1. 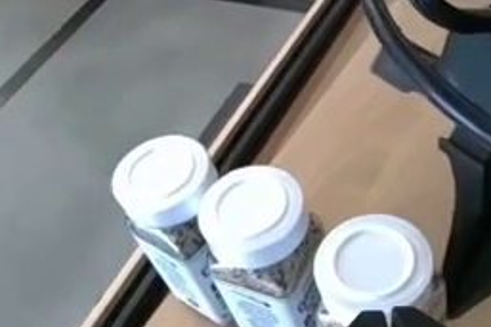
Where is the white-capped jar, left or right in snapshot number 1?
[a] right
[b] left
[b]
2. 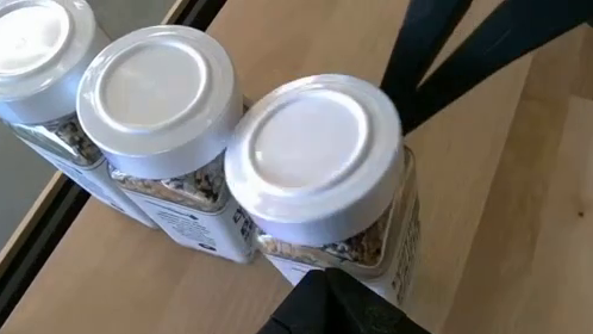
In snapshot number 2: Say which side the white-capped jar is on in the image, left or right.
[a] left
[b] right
[a]
